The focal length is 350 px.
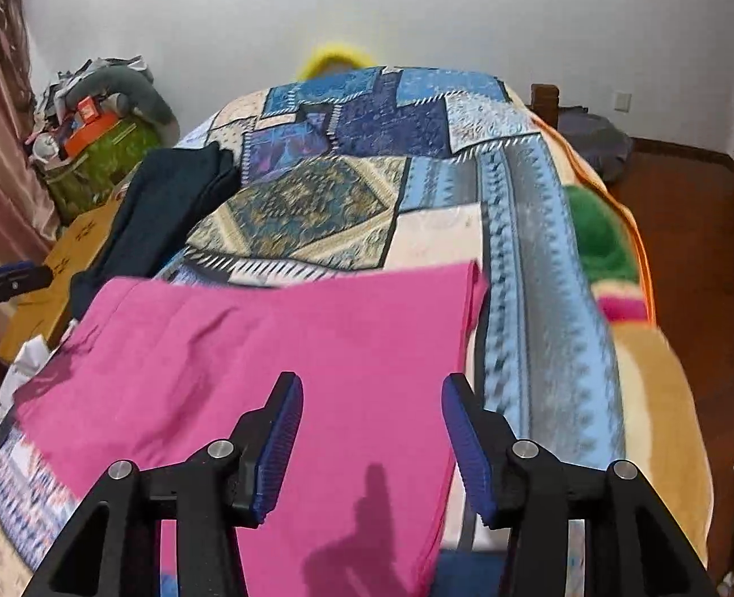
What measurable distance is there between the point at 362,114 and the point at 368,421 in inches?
20.87

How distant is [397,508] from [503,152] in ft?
1.271

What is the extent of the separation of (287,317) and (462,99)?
0.425 m

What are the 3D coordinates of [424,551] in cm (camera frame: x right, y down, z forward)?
(2.8, 12.7, 14.1)

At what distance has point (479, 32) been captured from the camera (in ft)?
3.343

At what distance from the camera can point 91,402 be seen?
0.179 metres

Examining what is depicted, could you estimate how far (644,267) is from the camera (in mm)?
243

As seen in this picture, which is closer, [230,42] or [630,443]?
[630,443]

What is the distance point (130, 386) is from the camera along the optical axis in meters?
0.204

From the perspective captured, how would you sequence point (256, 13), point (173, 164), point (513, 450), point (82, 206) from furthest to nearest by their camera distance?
point (82, 206) > point (256, 13) > point (173, 164) > point (513, 450)

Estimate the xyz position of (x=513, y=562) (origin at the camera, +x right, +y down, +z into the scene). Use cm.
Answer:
(2.6, 4.7, 4.5)

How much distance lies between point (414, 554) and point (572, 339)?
0.491 feet

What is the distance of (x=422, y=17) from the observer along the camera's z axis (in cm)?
101.1

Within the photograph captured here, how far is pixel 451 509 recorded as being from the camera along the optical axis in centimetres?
15.7

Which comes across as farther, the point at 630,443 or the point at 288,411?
the point at 630,443

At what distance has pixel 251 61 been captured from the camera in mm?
1203

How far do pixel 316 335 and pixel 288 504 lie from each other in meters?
0.122

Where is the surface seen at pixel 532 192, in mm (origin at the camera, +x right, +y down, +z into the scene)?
(171, -109, 320)

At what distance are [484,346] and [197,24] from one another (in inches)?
66.45

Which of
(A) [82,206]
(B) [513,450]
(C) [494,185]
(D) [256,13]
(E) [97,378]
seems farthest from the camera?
(A) [82,206]

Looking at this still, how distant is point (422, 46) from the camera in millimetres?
1111

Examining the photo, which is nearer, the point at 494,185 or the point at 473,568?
the point at 473,568

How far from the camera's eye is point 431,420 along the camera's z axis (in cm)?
19.1
